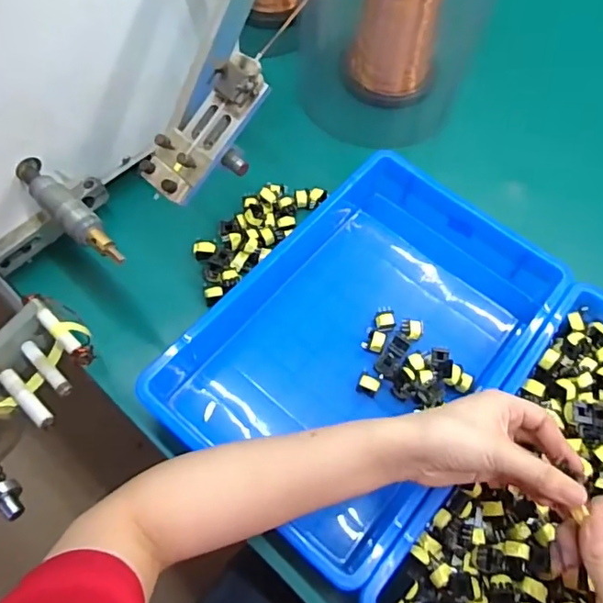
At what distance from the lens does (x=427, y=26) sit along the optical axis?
2.117ft

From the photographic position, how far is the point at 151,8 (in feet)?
1.582

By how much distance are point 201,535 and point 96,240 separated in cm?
25.5

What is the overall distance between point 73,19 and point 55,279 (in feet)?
0.847

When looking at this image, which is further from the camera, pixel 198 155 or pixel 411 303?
pixel 411 303

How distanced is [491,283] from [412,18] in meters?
0.325

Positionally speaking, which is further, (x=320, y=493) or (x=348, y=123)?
(x=348, y=123)

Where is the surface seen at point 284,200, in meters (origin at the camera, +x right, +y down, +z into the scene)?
(-0.020, -0.116, 0.615)

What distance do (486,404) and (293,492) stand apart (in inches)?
5.93

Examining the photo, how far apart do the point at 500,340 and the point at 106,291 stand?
16.44 inches

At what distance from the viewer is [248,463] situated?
0.381 m

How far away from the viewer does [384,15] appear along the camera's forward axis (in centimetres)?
62.0

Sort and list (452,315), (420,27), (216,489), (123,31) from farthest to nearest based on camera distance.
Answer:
(420,27)
(452,315)
(123,31)
(216,489)

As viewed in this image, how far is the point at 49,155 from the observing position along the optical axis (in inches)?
20.21

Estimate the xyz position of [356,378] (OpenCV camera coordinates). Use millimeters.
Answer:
(55, 75, 535)

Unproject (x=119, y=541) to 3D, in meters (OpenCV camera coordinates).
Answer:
(-0.118, 0.156, 0.362)

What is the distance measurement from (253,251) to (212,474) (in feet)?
0.858

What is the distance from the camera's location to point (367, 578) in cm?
41.2

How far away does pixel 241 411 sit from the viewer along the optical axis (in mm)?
536

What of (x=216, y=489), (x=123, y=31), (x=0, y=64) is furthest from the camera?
(x=123, y=31)

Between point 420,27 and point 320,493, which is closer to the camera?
point 320,493

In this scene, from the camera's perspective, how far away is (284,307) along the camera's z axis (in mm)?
562

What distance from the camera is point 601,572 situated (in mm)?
330
